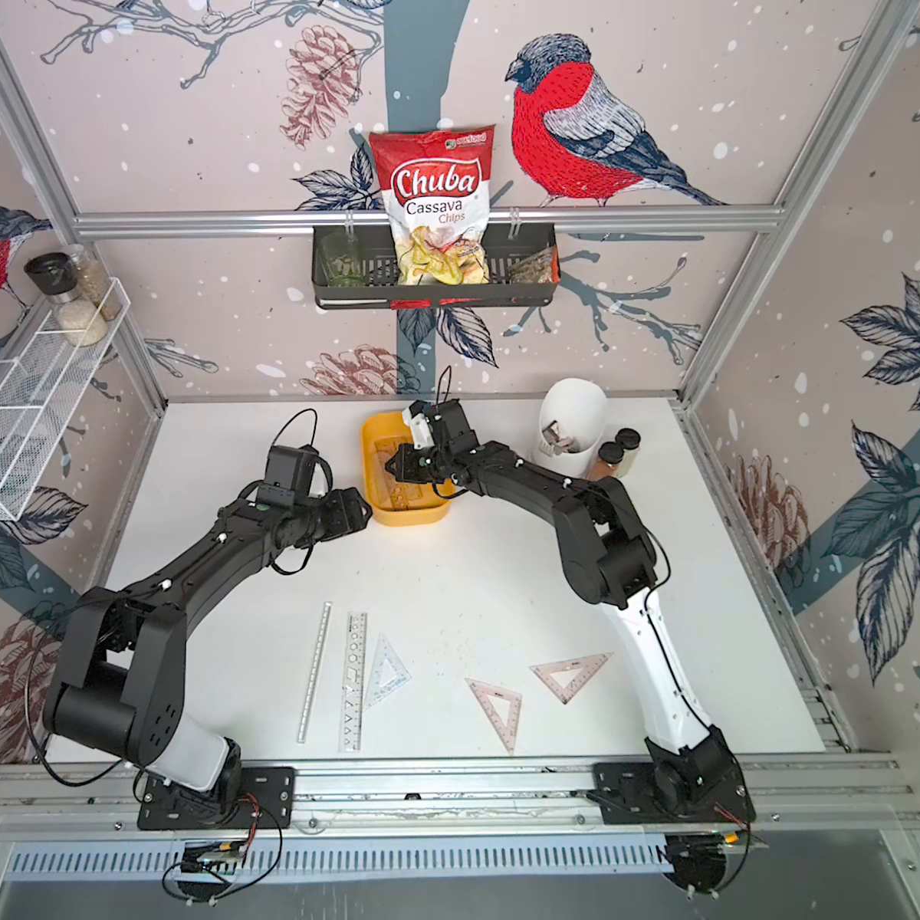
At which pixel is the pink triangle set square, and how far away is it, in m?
(507, 727), 0.802 m
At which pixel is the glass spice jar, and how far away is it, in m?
(92, 274), 0.861 m
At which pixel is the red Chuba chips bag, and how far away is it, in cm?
(435, 182), 81.7 cm
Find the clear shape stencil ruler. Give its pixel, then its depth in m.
(355, 670), 0.856 m
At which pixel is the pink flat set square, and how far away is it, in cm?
(586, 665), 85.8 cm
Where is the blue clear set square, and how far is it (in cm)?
(383, 652), 87.6 cm
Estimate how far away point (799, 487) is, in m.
0.95
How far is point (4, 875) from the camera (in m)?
0.70
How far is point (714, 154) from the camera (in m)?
0.90
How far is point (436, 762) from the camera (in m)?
0.78
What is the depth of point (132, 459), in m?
1.19
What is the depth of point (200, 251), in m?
1.02
